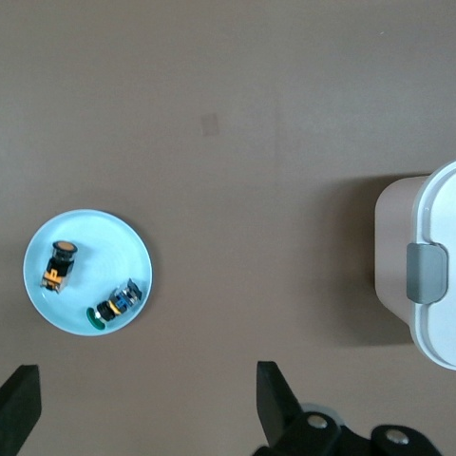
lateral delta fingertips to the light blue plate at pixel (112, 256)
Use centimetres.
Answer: That's 8.0 cm to the left.
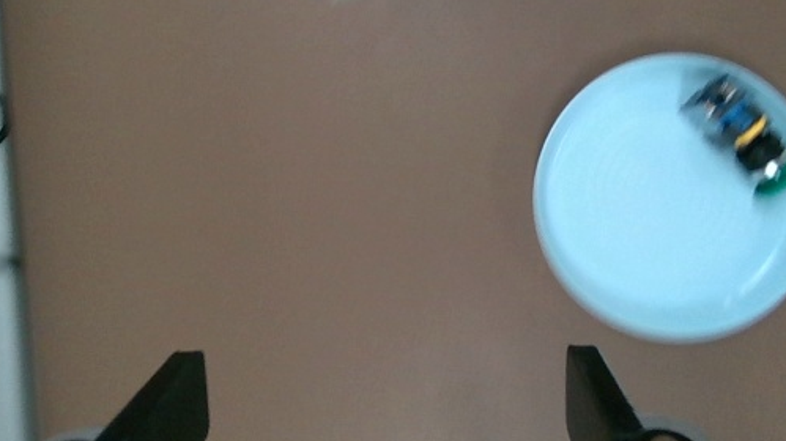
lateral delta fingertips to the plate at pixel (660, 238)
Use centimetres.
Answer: That's 16.9 cm to the right.
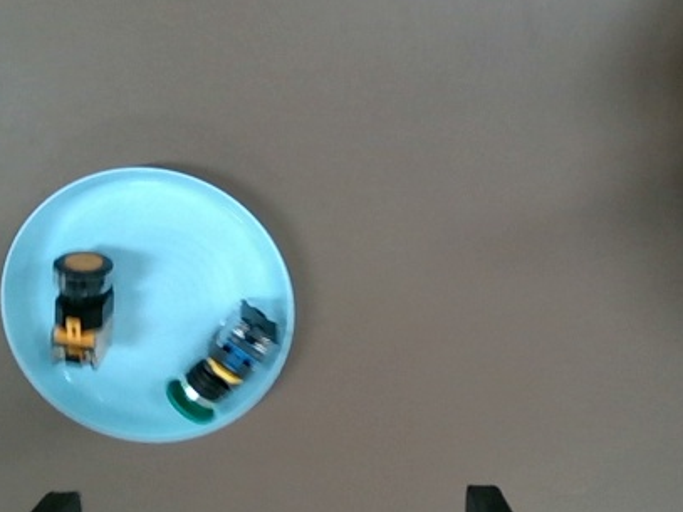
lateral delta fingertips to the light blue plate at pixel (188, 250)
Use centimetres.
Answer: That's 7.5 cm to the left.
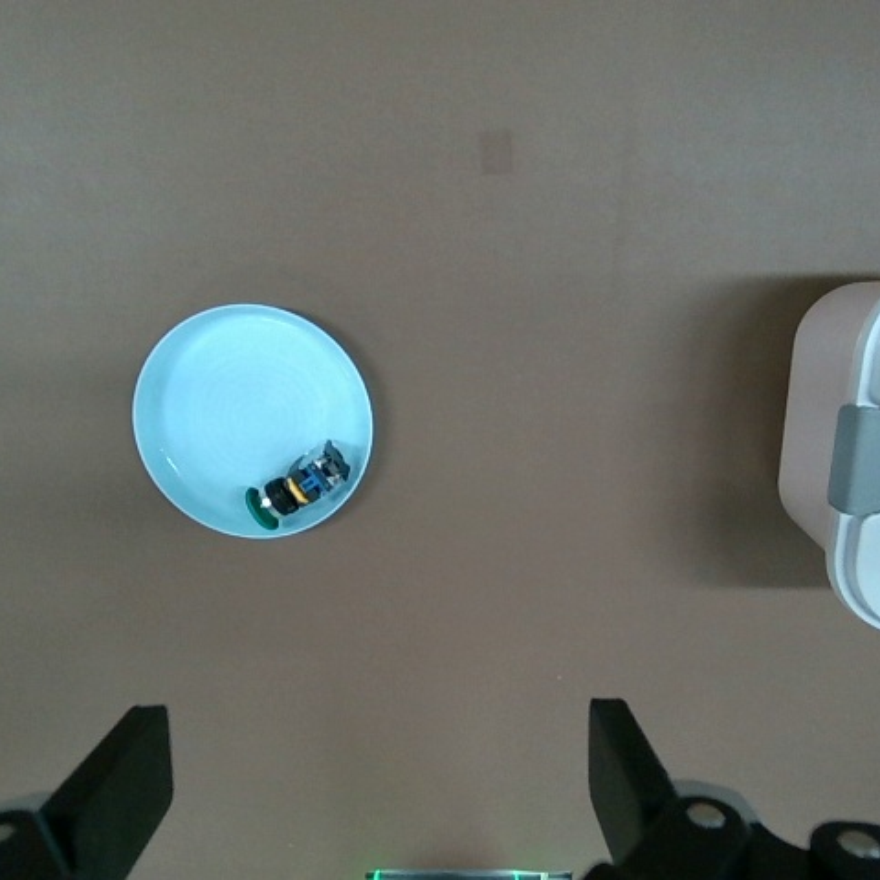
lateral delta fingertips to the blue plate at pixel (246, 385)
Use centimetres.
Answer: That's 13.3 cm to the left.
